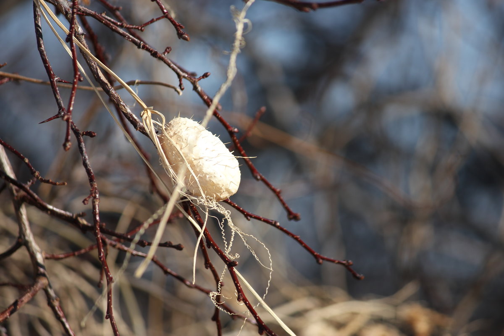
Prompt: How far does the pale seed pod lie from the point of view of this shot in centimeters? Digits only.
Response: 27

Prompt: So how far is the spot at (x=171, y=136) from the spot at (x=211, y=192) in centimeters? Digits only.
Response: 3

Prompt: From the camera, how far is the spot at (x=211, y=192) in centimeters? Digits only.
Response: 27

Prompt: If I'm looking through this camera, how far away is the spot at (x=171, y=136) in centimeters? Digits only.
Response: 27

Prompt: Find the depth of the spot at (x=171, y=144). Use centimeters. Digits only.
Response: 27

